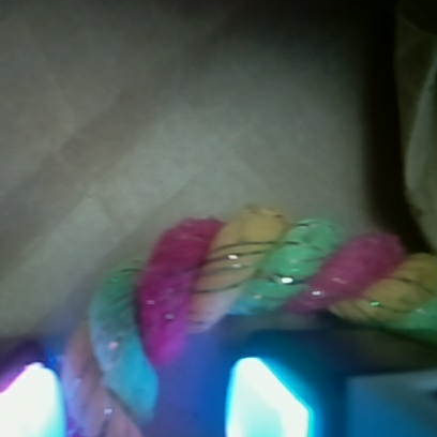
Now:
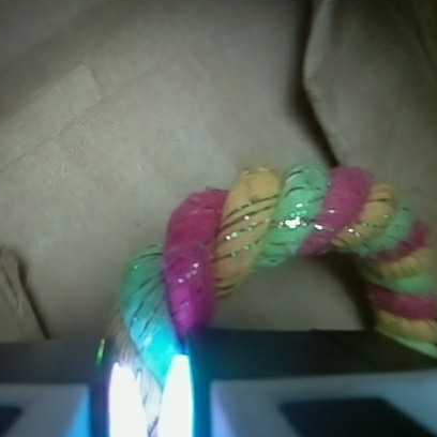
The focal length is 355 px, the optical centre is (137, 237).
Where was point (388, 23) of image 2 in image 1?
out of view
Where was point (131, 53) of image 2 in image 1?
[157, 169]
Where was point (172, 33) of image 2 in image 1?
[211, 134]
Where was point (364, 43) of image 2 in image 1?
out of view
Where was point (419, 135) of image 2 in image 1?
out of view
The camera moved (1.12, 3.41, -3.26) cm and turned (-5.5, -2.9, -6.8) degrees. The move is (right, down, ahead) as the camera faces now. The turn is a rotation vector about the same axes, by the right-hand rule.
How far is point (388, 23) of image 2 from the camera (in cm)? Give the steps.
Match in image 1: out of view, so can't triangulate
Estimated depth ≈ 10.5 cm
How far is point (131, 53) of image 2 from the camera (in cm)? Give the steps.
Match in image 1: (157, 169)
Lens distortion: too large to triangulate
Estimated depth ≈ 10.1 cm
